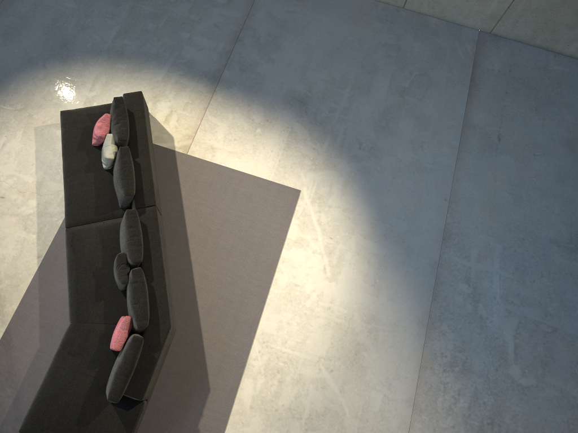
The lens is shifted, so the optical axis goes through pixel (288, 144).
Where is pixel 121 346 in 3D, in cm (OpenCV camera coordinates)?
(-165, 199, 486)

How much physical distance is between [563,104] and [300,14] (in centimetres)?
411

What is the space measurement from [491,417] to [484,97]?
13.6 ft

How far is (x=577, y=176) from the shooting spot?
6.80 m

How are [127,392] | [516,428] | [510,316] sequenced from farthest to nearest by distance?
[510,316] > [516,428] > [127,392]

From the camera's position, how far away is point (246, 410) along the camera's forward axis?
5.33 metres

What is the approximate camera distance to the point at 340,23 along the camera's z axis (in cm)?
759

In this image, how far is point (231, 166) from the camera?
6.49 m

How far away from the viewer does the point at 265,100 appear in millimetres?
6938

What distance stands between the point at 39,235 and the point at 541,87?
23.5ft

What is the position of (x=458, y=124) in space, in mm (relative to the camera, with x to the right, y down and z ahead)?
(2392, -282, 7008)

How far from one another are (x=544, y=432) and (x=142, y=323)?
4525mm

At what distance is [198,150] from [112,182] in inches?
47.2

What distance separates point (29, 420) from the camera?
189 inches

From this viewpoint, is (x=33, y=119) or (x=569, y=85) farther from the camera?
(x=569, y=85)

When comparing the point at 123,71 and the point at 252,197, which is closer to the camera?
the point at 252,197

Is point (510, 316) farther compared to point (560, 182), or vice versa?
point (560, 182)

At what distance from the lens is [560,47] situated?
754 centimetres

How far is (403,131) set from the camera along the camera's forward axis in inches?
272

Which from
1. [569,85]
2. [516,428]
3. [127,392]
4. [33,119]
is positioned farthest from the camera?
[569,85]

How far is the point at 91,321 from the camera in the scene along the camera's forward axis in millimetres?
5190

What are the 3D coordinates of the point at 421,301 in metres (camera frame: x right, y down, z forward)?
(1.60, 1.89, 5.94)

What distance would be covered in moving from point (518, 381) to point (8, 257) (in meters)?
6.07
